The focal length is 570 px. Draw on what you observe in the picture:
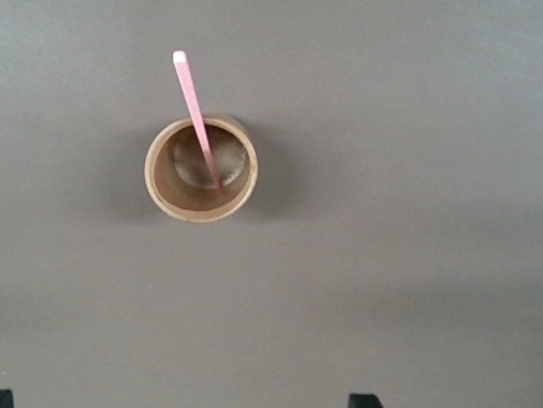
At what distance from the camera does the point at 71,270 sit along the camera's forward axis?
1.819 ft

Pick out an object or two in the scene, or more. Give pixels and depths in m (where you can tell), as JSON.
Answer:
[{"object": "tan cup", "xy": [200, 170]}, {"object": "pink chopstick", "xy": [197, 118], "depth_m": 0.385}]

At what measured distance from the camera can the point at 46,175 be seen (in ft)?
1.754

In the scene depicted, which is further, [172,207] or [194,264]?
[194,264]

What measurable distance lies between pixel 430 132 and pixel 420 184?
49 mm

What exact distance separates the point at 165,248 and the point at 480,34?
13.91 inches

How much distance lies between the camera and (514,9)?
521mm

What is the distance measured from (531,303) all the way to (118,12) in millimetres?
484

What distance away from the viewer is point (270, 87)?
526mm

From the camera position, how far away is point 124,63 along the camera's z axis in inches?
20.34

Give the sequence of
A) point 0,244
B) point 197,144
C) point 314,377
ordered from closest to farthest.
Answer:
point 197,144, point 0,244, point 314,377

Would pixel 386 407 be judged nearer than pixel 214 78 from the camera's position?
No

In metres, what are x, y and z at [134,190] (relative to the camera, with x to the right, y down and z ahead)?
(-0.133, -0.014, 0.540)

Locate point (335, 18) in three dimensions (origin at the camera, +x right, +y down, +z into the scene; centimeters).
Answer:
(5.7, -16.7, 51.6)

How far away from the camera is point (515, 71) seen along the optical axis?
53.2 centimetres

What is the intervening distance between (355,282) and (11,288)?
346 millimetres

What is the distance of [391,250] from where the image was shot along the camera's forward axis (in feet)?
1.842

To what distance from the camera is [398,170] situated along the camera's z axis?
1.792 ft
